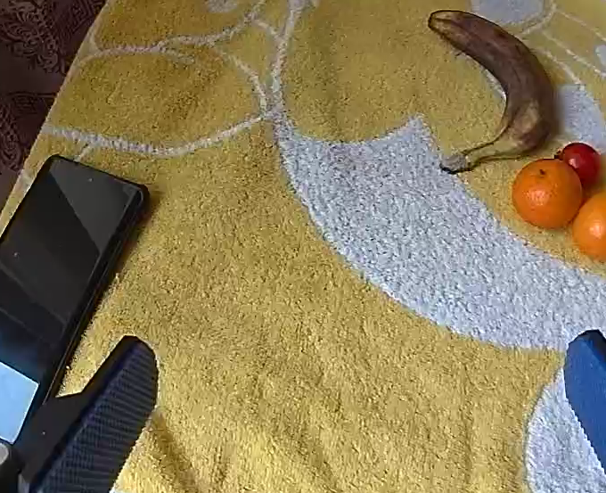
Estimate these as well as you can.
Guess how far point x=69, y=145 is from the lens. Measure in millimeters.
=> 326 millimeters
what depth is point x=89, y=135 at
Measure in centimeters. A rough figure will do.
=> 33 centimeters
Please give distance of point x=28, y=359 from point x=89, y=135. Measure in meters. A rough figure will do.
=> 0.15 meters
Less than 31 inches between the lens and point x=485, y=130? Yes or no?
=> Yes
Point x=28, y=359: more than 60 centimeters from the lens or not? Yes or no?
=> No
